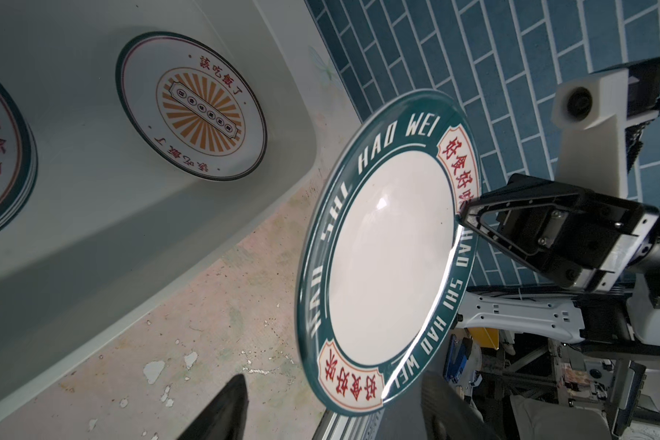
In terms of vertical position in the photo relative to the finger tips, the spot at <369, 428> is further down.
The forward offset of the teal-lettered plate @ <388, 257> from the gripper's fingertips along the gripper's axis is 0.071 m.
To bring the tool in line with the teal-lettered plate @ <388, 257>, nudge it right.
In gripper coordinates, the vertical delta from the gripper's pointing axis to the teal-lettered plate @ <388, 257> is 0.010 m up.
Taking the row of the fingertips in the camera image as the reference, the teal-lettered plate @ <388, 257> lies above it.
